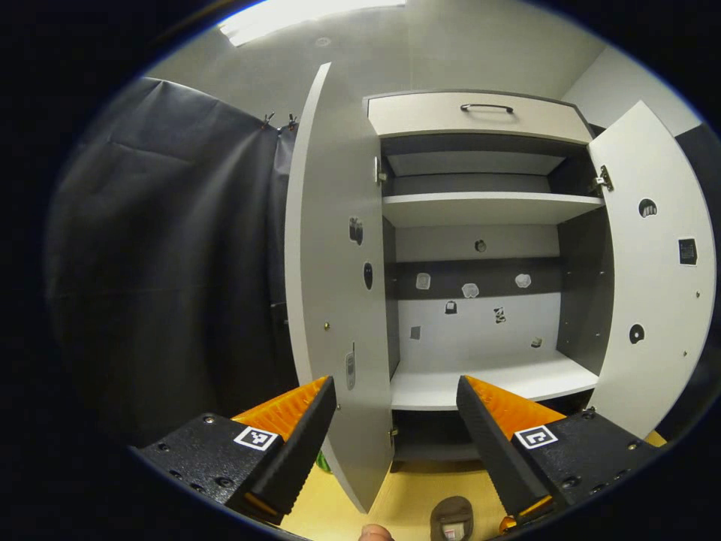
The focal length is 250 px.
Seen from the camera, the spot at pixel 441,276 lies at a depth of 694 mm.
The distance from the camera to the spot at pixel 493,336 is 645 mm.
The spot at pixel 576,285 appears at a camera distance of 467 mm.
